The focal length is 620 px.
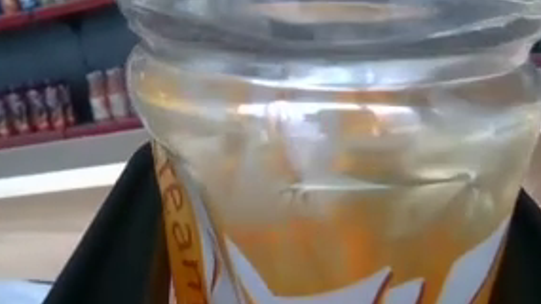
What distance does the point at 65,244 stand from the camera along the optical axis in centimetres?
74.8

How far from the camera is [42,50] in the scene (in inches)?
91.81

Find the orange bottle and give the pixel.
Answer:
[336,213]

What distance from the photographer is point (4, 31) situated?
231.1 cm

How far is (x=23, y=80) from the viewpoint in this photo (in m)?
2.39
